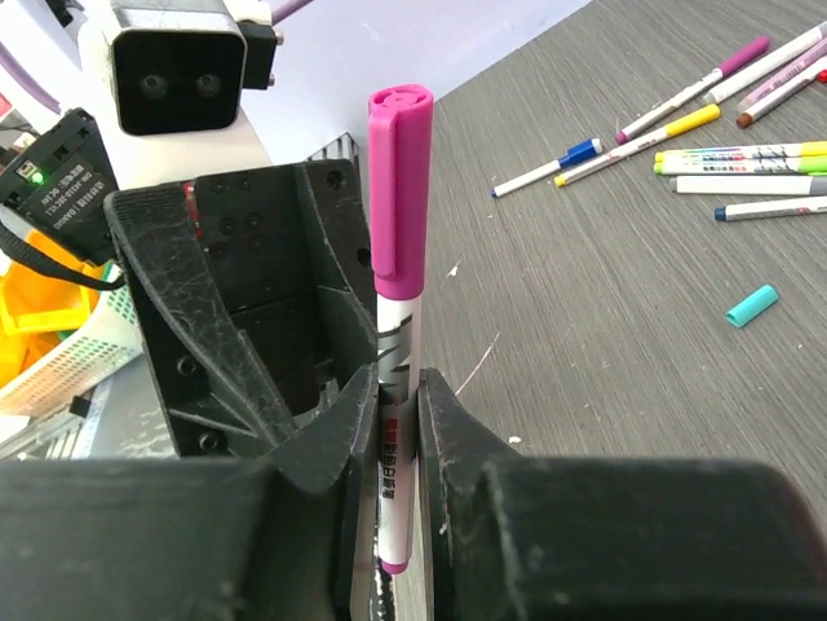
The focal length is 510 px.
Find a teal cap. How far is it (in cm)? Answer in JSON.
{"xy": [765, 296], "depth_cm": 32.2}
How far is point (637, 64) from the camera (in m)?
0.520
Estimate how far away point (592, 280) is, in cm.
41.1
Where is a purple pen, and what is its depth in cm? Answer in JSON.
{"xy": [759, 45], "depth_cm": 43.5}
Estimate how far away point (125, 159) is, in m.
0.182
